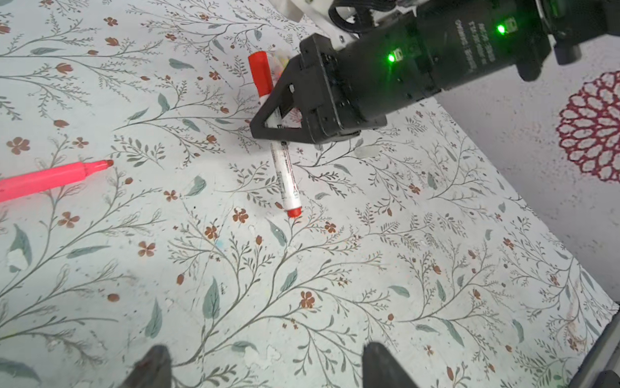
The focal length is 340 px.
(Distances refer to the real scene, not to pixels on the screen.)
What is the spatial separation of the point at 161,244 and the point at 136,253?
2.0 cm

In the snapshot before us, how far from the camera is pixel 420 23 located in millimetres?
212

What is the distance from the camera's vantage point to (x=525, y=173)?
68.6 centimetres

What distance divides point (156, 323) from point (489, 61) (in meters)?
0.271

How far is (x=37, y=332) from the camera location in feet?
0.665

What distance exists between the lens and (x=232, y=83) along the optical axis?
437mm

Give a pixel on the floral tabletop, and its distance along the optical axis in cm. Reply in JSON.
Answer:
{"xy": [338, 268], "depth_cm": 35.4}

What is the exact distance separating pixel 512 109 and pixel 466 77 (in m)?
0.558

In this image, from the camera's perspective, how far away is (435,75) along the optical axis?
21.9 centimetres

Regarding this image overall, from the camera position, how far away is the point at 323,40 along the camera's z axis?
0.235m

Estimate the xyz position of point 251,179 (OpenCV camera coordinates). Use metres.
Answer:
(-0.066, -0.016, 0.361)

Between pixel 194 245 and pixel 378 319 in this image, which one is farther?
pixel 378 319

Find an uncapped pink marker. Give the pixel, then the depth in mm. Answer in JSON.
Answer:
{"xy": [17, 188], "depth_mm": 229}

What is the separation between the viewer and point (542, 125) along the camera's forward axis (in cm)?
65.9

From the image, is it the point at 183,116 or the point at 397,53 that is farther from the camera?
the point at 183,116

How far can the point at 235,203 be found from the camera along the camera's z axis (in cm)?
33.4

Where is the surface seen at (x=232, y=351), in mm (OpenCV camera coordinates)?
(-60, 111, 259)

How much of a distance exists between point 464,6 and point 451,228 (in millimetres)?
342

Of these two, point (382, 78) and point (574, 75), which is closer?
point (382, 78)
